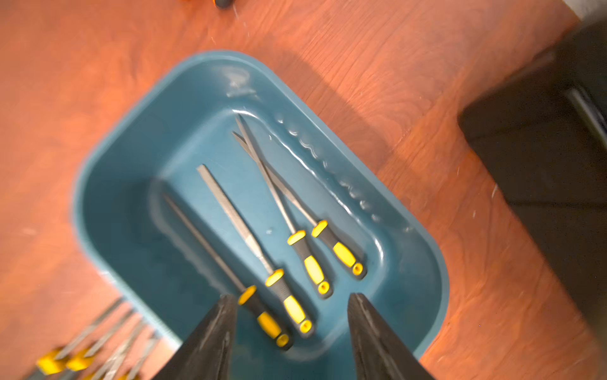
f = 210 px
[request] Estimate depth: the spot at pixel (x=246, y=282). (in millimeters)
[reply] 199 millimeters.
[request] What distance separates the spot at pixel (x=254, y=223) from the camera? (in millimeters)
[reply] 201 millimeters.
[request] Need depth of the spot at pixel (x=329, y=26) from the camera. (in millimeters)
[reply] 215 millimeters.
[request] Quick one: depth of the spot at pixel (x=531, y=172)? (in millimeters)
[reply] 176 millimeters.
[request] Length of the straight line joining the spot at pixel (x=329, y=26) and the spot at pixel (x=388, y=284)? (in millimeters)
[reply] 242 millimeters.
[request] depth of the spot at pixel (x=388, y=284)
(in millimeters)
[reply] 196 millimeters.
